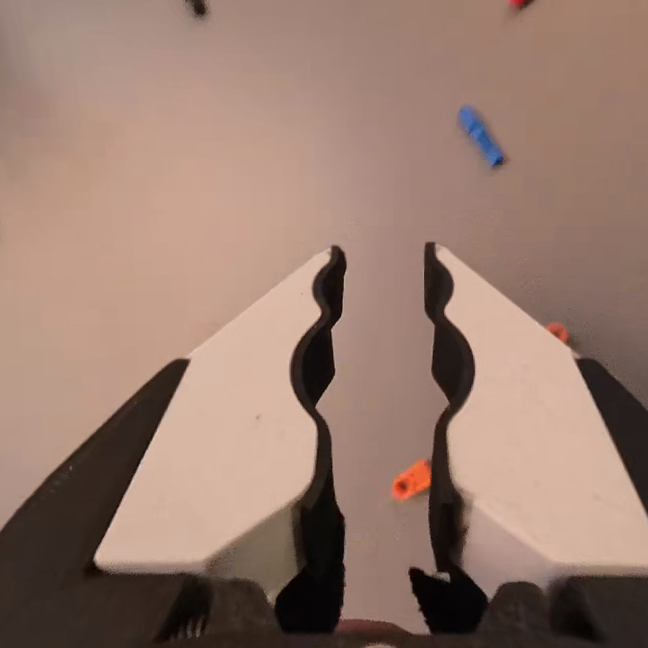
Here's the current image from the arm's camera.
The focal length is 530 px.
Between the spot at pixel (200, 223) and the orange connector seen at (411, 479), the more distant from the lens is the spot at pixel (200, 223).
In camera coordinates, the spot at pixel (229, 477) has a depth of 8 centimeters.
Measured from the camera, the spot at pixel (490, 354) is 9 centimeters away.
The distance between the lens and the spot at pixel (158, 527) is 7 centimeters.
